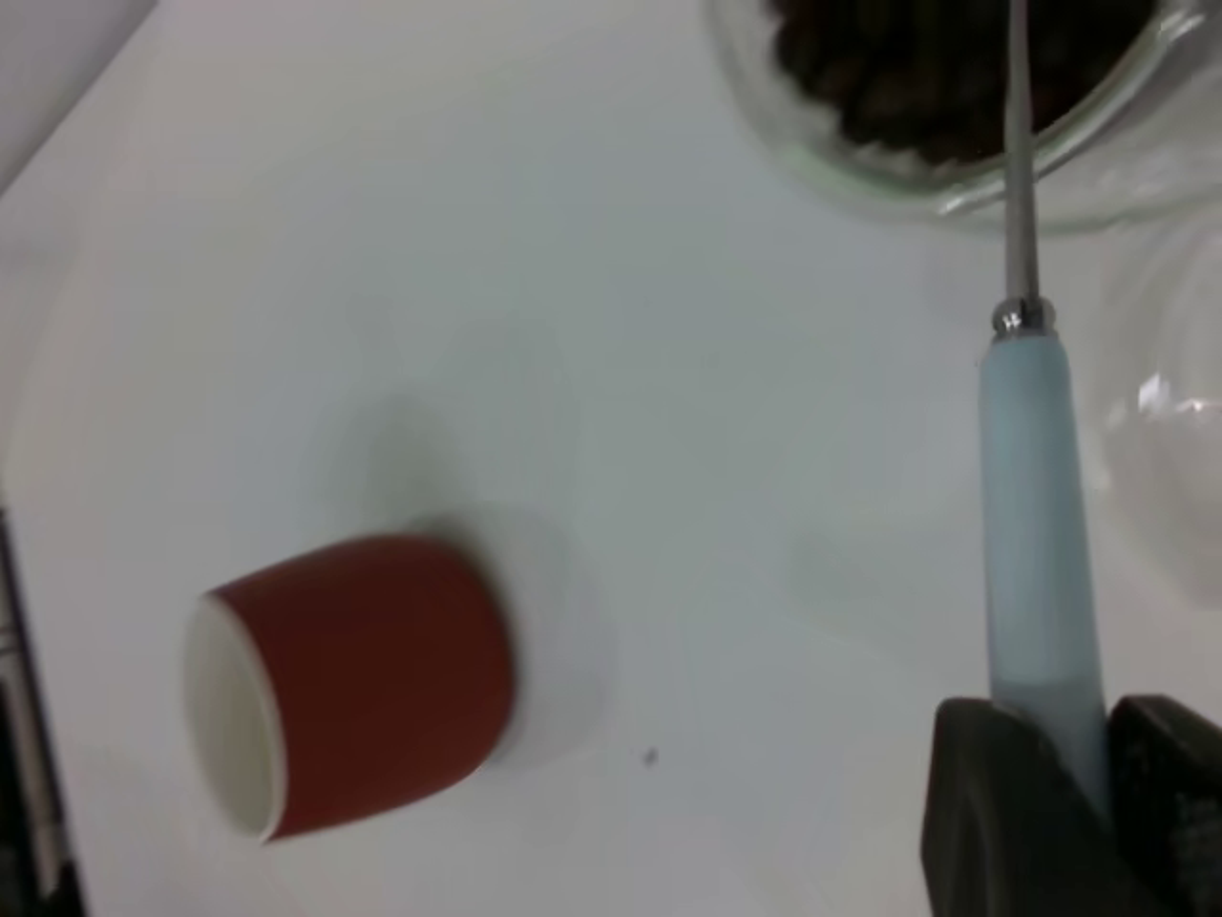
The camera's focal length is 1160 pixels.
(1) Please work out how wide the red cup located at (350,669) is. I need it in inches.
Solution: I'd estimate 4.3 inches.
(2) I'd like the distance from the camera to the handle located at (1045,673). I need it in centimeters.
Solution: Roughly 11.7 centimeters from the viewpoint.
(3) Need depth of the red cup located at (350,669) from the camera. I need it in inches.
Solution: It's 13.9 inches away.
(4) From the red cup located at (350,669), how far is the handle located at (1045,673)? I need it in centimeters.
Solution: Looks like 26.8 centimeters.
